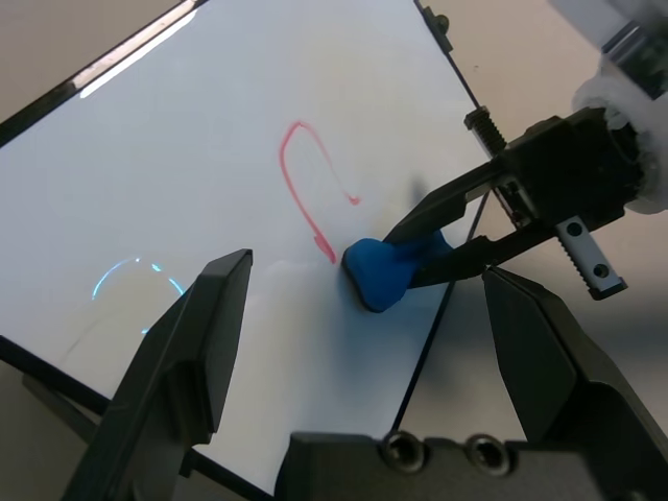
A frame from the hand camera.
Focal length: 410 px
Input: how far away is the point at (596, 160) from the camera in this shot
Options: 7 in | 10 in
Output: 7 in
Input: What's the range from the camera to the point at (580, 201)?
Options: 7 in | 3 in
Output: 7 in
Input: closest to cam between the point at (490, 181) and the point at (648, 434)?
Options: the point at (648, 434) | the point at (490, 181)
Output: the point at (648, 434)
Input: Please report the distance between the lens and the point at (424, 246).
Options: 30 in | 17 in | 9 in
Output: 9 in
Input: From the camera, how far is the point at (518, 163)?
Options: 4 in | 3 in | 12 in | 7 in
Output: 7 in
Input: What depth does the camera see the point at (597, 181) at?
Options: 7 in | 10 in | 5 in
Output: 7 in
